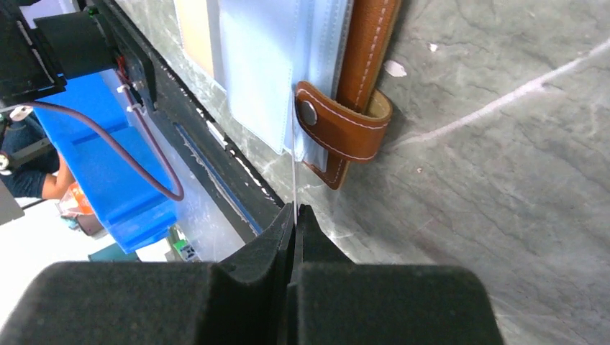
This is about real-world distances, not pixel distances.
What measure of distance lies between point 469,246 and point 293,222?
0.066m

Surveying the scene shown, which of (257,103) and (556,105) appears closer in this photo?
(556,105)

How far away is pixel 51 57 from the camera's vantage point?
1.028 feet

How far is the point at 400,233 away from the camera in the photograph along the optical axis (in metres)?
0.141

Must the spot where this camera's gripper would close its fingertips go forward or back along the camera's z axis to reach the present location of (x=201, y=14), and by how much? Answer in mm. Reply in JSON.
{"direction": "forward", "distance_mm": 19}

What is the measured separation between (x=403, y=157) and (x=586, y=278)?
0.212 ft

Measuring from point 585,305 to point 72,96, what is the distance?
669 millimetres

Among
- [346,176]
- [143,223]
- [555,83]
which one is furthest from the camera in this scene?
[143,223]

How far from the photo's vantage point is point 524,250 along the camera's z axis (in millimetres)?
99

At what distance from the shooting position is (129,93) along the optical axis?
0.448 m

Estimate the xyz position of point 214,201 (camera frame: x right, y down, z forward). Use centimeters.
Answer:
(-10.9, 3.5, 35.3)

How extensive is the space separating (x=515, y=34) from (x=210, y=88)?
0.658ft

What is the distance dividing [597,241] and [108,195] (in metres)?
0.546

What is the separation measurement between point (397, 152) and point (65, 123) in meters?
0.570

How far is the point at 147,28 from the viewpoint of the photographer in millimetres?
279

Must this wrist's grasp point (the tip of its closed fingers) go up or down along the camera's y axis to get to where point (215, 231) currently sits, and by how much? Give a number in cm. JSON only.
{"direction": "down", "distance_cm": 6.3}

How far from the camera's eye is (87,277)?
0.032m

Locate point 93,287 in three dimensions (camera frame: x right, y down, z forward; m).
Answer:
(-0.022, 0.012, 0.032)

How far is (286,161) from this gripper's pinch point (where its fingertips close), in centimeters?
5.0

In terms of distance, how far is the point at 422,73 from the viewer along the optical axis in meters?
0.098

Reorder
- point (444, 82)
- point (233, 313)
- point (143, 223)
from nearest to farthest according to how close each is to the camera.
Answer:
point (233, 313) → point (444, 82) → point (143, 223)

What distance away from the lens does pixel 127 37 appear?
0.316m

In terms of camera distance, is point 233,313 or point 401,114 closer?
point 233,313

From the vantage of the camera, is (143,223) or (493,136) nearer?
(493,136)

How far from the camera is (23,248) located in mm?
2506

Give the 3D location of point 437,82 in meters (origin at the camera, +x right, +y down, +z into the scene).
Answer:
(0.039, -0.027, 0.096)

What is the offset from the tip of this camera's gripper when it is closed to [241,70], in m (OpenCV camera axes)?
(-0.029, -0.068, 0.005)
